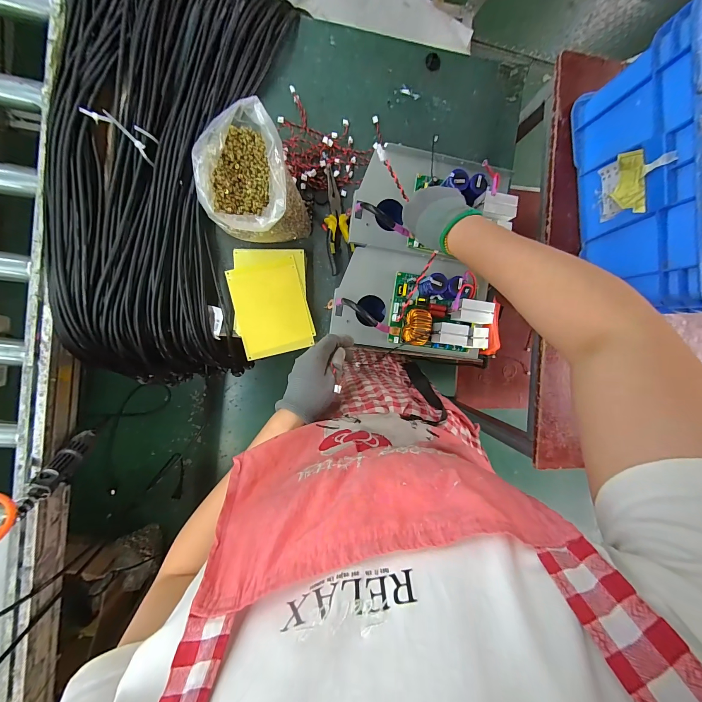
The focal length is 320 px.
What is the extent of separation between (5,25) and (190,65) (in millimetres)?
577

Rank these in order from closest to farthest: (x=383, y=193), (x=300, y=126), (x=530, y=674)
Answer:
(x=530, y=674)
(x=383, y=193)
(x=300, y=126)

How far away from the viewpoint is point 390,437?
0.33 meters

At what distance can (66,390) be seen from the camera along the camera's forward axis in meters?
0.59

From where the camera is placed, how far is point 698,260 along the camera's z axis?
0.43 m

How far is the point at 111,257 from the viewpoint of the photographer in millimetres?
528

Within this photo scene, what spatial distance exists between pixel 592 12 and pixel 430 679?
2.37m

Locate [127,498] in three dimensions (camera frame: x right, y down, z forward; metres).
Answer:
(-0.875, 0.580, 1.235)

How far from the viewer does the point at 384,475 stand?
0.756ft

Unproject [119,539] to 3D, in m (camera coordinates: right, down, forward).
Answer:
(-0.873, 0.710, 1.190)

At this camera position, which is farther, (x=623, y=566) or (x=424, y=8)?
(x=424, y=8)

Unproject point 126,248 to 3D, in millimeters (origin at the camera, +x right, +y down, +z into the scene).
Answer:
(-379, -173, 531)

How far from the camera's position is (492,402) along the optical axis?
3.632 ft

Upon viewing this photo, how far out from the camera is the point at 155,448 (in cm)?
128.4

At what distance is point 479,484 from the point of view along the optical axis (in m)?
0.21

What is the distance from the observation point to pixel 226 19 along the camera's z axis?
0.54 meters

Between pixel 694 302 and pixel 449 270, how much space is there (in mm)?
340

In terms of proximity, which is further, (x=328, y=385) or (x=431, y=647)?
(x=328, y=385)

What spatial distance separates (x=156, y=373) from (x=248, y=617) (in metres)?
0.59

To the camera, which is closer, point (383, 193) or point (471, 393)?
point (383, 193)

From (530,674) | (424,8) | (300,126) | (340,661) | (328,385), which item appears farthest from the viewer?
(424,8)

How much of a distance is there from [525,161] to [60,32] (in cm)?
107.6

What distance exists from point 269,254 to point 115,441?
1167 mm
